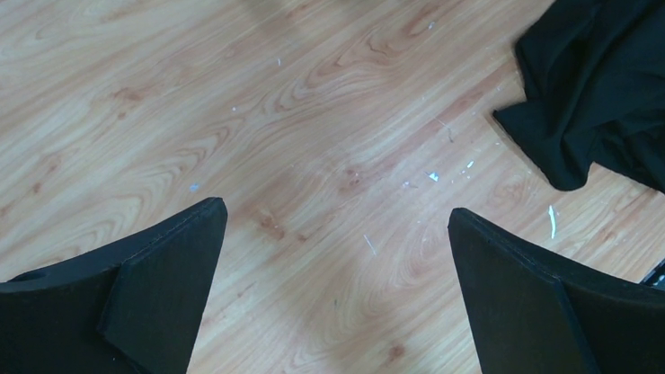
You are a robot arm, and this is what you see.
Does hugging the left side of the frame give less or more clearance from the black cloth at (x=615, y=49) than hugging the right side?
more
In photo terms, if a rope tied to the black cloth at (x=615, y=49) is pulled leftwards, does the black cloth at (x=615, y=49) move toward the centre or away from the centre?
toward the centre
